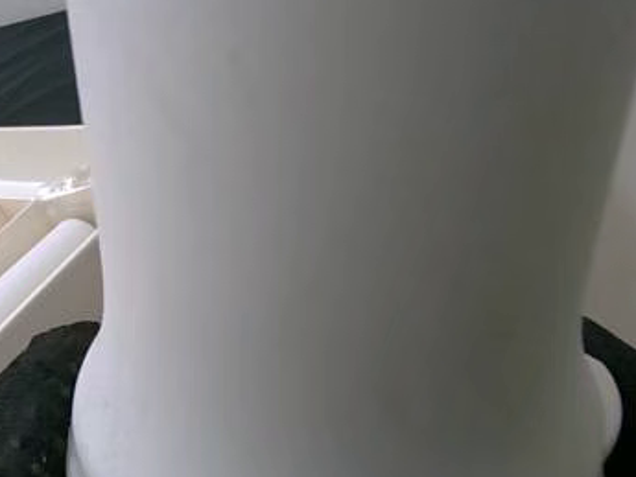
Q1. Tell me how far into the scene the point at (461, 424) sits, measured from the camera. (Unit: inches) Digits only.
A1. 2.3

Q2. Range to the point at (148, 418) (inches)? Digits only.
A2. 2.3

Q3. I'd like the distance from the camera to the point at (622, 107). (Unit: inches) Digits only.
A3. 2.5

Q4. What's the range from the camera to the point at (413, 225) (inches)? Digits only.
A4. 2.3

